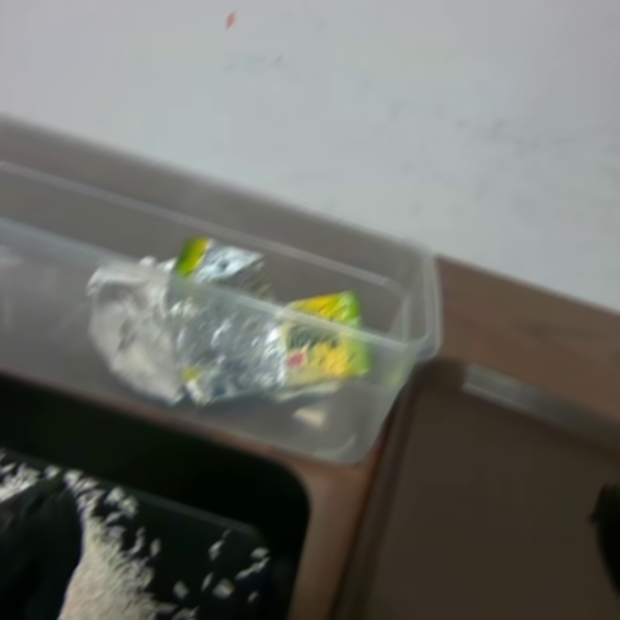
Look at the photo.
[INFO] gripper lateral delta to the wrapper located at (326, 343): 0.6 centimeters left
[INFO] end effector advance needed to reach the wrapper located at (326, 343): 17.0 centimeters
